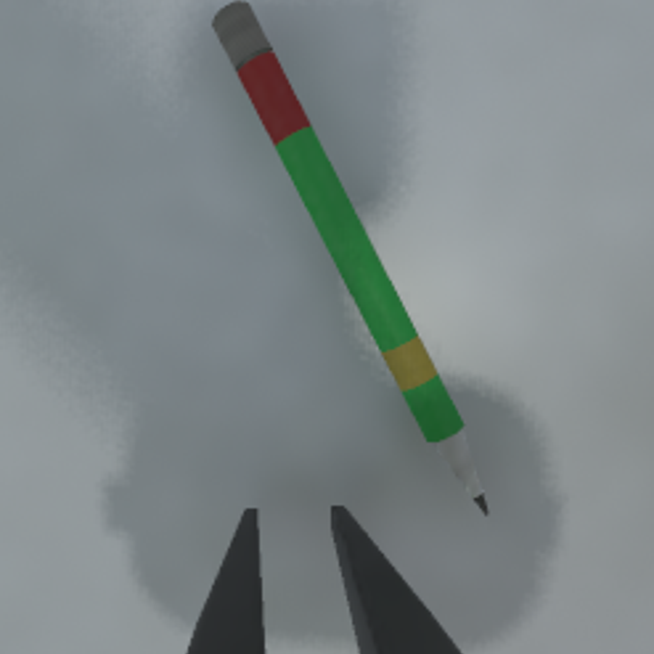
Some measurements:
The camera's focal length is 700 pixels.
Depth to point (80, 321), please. 0.158 m.
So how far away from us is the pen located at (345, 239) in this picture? 0.146 m.
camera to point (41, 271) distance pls 0.157 m.
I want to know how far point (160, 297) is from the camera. 0.157 m.
